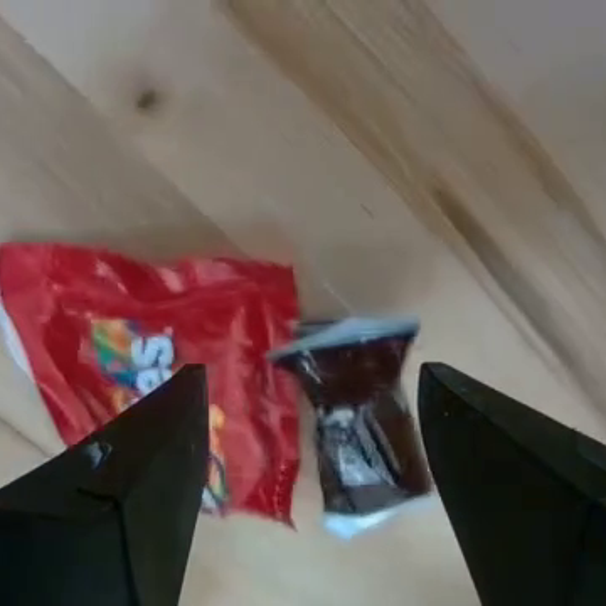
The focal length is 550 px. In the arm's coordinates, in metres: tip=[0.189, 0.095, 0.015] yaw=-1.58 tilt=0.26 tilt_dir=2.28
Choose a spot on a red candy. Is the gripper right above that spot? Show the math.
Red candy: at (116, 317)
Where the gripper would land: (334, 370)
Error right in the image ≈ -0.051 m
Error up in the image ≈ 0.003 m
Image right, in the arm's axes = (cos(yaw), sin(yaw)) = (cos(-1.58), sin(-1.58)) = (-0.009, -1.000)
Image up, in the arm's axes = (-sin(yaw), cos(yaw)) = (1.000, -0.009)
Move = error right · image right + error up · image up = -0.051 · (-0.009, -1.000) + 0.003 · (1.000, -0.009) = (0.003, 0.051) m
New position = tip + move = (0.189, 0.095) + (0.003, 0.051) = (0.192, 0.146) m
Distance to move = √(0.003² + 0.051²) = 0.051 m
Lined up (within 0.02 m)? 0.051 ≥ 0.02, so no
